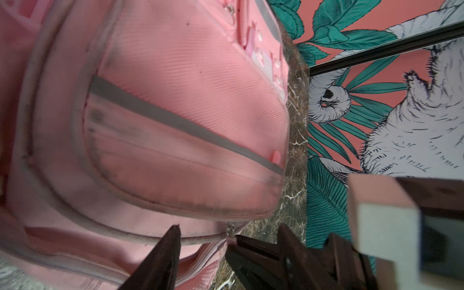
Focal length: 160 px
**Would you say the bag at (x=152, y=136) is left or right of the gripper?**
Hmm, left.

**Would you say the grey reflective strip at (x=104, y=89) is left or right of the gripper?**
Hmm, left.

**In the wrist cam view, is the grey reflective strip at (x=104, y=89) up or down from where the gripper points, and by how much?**
Go 7.1 cm up.

